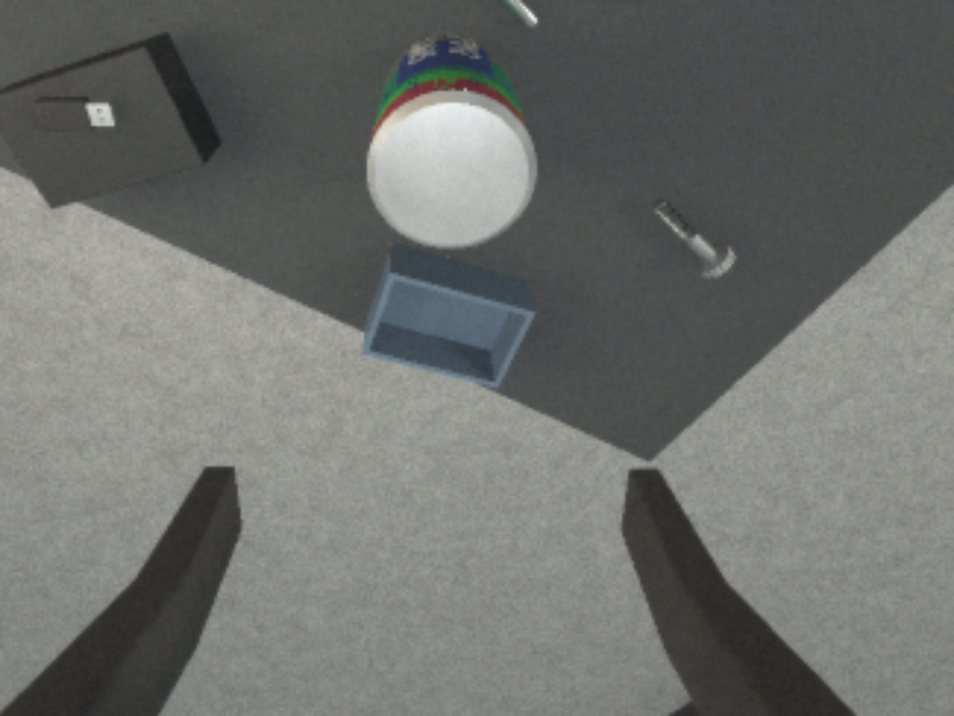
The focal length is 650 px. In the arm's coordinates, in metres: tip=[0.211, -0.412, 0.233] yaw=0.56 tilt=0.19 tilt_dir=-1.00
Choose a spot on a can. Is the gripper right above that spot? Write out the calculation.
Can: at (450, 145)
Where the gripper would land: (433, 173)
Offset right in the image ~ 0.007 m
Offset up in the image ~ 0.012 m
Image right, in the arm's axes = (cos(yaw), sin(yaw)) = (cos(0.56), sin(0.56)) = (0.847, 0.531)
Image up, in the arm's axes = (-sin(yaw), cos(yaw)) = (-0.531, 0.847)
Move = offset right * image right + offset up * image up = 0.007 * (0.847, 0.531) + 0.012 * (-0.531, 0.847) = (0.000, 0.014) m
Target = tip + move = (0.211, -0.412) + (0.000, 0.014) = (0.211, -0.398) m
Distance to move = sqrt(0.000**2 + 0.014**2) = 0.014 m
Lined up (within 0.02 m)? 0.014 < 0.02, so yes
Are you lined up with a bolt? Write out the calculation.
Bolt: at (708, 256)
Where the gripper would land: (433, 173)
Offset right in the image ~ 0.173 m
Offset up in the image ~ -0.094 m
Image right, in the arm's axes = (cos(yaw), sin(yaw)) = (cos(0.56), sin(0.56)) = (0.847, 0.531)
Image up, in the arm's axes = (-sin(yaw), cos(yaw)) = (-0.531, 0.847)
Move = offset right * image right + offset up * image up = 0.173 * (0.847, 0.531) + (-0.094) * (-0.531, 0.847) = (0.196, 0.012) m
Target = tip + move = (0.211, -0.412) + (0.196, 0.012) = (0.407, -0.400) m
Distance to move = sqrt(0.196**2 + 0.012**2) = 0.196 m
Lined up (within 0.02 m)? 0.196 >= 0.02, so no
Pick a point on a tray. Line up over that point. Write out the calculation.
Tray: at (444, 318)
Where the gripper would land: (433, 173)
Offset right in the image ~ 0.008 m
Offset up in the image ~ -0.154 m
Image right, in the arm's axes = (cos(yaw), sin(yaw)) = (cos(0.56), sin(0.56)) = (0.847, 0.531)
Image up, in the arm's axes = (-sin(yaw), cos(yaw)) = (-0.531, 0.847)
Move = offset right * image right + offset up * image up = 0.008 * (0.847, 0.531) + (-0.154) * (-0.531, 0.847) = (0.089, -0.126) m
Target = tip + move = (0.211, -0.412) + (0.089, -0.126) = (0.300, -0.538) m
Distance to move = sqrt(0.089**2 + (-0.126)**2) = 0.154 m
Lined up before the move (within 0.02 m)? 0.154 >= 0.02, so no
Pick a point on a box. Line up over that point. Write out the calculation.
Box: at (121, 151)
Where the gripper would land: (433, 173)
Offset right in the image ~ -0.169 m
Offset up in the image ~ -0.021 m (measured parallel to the ground, though from here the point appears above the landing spot)
Image right, in the arm's axes = (cos(yaw), sin(yaw)) = (cos(0.56), sin(0.56)) = (0.847, 0.531)
Image up, in the arm's axes = (-sin(yaw), cos(yaw)) = (-0.531, 0.847)
Move = offset right * image right + offset up * image up = -0.169 * (0.847, 0.531) + (-0.021) * (-0.531, 0.847) = (-0.132, -0.108) m
Target = tip + move = (0.211, -0.412) + (-0.132, -0.108) = (0.079, -0.520) m
Distance to move = sqrt((-0.132)**2 + (-0.108)**2) = 0.171 m
Lined up before the move (within 0.02 m)? 0.171 >= 0.02, so no
